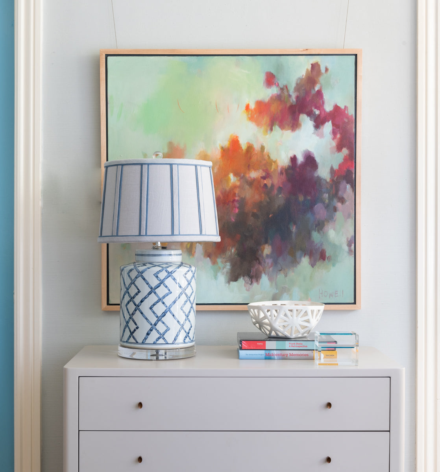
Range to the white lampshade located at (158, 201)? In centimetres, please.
Around 220.2 cm.
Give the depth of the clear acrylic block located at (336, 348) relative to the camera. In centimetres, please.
227.1 cm, roughly.
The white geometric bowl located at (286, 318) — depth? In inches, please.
It's about 91.3 in away.
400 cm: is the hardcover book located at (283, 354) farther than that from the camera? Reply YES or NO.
NO
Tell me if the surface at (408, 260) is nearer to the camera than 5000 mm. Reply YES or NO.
YES
